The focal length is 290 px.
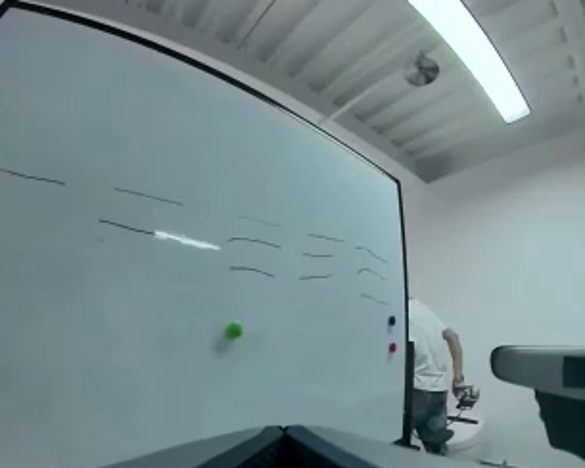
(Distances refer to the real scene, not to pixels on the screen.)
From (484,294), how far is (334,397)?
173.3cm

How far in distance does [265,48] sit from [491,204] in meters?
1.79

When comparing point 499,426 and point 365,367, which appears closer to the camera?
point 365,367

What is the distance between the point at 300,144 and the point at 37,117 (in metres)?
0.54

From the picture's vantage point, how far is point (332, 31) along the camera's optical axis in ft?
4.64

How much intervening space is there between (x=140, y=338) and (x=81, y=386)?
10.9cm

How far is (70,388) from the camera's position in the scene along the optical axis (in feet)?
0.94

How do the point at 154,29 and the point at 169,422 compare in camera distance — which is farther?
the point at 154,29

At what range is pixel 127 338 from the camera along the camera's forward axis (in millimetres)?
359

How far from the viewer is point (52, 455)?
0.24 metres

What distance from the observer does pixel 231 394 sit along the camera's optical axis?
0.43 metres

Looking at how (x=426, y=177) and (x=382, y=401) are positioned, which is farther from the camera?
(x=426, y=177)

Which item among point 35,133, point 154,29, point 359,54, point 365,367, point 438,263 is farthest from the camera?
point 438,263

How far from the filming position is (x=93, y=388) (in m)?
0.31

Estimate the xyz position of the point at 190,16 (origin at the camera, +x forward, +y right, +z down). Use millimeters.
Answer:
(1332, -510, -1174)

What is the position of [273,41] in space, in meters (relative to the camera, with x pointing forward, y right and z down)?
(1.494, -0.092, -1.077)

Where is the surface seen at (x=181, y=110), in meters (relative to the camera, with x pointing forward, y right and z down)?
(0.513, -0.205, -0.239)

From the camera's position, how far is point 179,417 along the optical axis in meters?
0.37

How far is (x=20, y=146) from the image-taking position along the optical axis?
31.8cm

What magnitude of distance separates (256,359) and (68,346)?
30.9cm

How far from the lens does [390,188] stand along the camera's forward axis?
3.065 feet

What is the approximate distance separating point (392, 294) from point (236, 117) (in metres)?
0.62

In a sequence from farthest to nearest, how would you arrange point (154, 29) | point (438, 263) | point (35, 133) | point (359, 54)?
1. point (438, 263)
2. point (359, 54)
3. point (154, 29)
4. point (35, 133)
